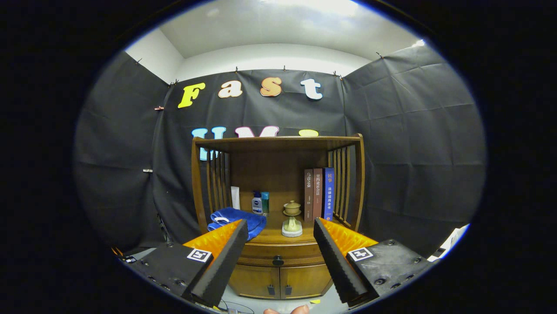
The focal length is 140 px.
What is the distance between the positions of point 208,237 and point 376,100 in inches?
51.37

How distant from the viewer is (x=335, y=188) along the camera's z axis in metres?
0.599

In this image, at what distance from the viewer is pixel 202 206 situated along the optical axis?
0.414 meters

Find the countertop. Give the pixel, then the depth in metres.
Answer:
(274,237), 0.445 metres

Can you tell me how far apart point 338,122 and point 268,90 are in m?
0.713

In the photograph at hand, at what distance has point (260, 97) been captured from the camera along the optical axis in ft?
3.661

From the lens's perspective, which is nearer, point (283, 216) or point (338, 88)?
point (283, 216)

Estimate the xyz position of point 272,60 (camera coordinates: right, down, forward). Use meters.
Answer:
(-0.102, -1.280, 1.165)

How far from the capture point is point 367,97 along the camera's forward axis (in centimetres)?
94.5

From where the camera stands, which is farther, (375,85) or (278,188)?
(375,85)

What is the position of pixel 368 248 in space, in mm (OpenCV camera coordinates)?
(56, 64, 62)

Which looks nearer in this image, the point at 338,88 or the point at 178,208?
the point at 178,208

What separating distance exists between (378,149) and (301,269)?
98.8cm

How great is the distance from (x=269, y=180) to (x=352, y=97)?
1.163 m

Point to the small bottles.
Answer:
(258, 203)

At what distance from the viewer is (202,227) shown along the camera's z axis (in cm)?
38.9

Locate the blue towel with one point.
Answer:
(236, 217)

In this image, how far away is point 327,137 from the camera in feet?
1.336

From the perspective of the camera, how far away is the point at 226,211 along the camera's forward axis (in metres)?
0.509

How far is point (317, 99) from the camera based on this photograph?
45.76 inches
